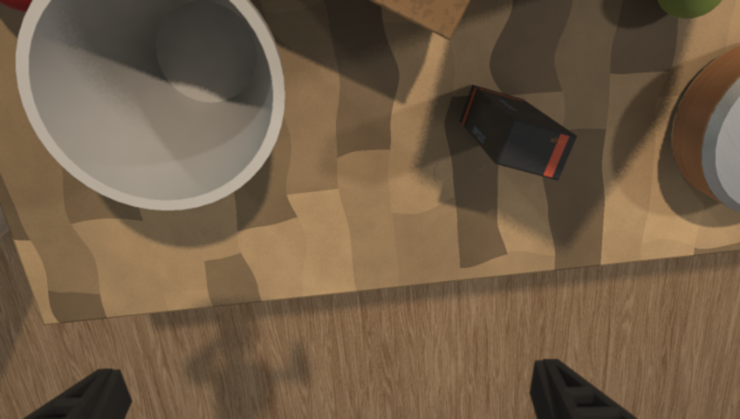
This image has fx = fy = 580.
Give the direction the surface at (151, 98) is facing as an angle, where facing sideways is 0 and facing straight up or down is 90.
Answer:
13°
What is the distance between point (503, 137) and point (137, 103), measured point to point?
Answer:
15.4 centimetres
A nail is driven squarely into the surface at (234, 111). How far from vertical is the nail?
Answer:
77°
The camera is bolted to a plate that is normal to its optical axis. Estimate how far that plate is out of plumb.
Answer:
67°
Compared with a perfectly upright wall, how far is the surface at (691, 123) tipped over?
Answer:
0°
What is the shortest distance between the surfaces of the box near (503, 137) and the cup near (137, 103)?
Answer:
8.7 centimetres
